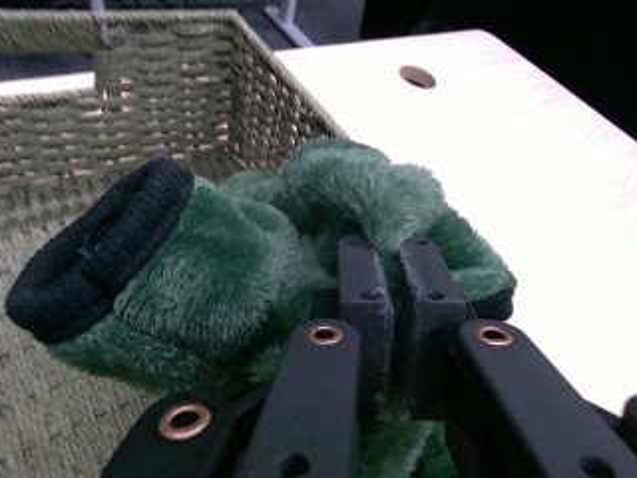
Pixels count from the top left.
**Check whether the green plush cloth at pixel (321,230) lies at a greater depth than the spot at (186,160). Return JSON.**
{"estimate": false}

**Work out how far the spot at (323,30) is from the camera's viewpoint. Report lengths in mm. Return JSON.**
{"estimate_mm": 2025}

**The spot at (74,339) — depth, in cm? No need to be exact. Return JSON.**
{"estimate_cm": 9}

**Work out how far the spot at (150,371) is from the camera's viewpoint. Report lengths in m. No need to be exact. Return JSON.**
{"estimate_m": 0.10}

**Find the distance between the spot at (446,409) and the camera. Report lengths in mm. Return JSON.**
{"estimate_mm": 80}

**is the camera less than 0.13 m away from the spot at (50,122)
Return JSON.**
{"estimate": false}

